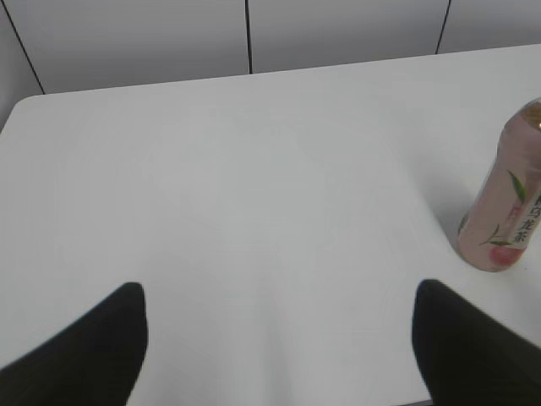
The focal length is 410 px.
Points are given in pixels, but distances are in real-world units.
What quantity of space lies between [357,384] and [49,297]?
0.275 metres

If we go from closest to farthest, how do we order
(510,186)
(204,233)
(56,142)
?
(510,186) < (204,233) < (56,142)

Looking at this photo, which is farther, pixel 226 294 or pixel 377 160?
pixel 377 160

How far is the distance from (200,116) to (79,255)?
0.251 meters

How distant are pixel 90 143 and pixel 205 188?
0.584 feet

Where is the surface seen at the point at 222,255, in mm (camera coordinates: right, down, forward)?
(-47, 64, 406)

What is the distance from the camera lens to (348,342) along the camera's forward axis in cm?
34.0

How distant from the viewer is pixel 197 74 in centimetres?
70.4

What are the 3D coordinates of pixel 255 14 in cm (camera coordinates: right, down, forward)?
(-2.3, -27.4, 65.8)

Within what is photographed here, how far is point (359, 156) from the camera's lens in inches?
19.89

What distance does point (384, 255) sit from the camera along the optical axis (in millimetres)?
400

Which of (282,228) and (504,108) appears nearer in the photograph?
(282,228)

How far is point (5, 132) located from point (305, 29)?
0.468m

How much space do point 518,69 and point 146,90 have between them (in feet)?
1.847

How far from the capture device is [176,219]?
1.442 ft

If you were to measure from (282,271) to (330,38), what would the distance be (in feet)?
1.518

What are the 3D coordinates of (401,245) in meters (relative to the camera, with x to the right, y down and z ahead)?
(0.129, 0.055, 0.409)

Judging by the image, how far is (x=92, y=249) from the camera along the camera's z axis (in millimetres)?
414

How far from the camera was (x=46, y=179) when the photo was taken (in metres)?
0.488

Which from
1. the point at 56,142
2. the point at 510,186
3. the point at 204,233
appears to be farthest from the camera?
the point at 56,142

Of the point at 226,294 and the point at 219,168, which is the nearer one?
the point at 226,294

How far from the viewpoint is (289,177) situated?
482mm

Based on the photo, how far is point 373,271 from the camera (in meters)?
0.389
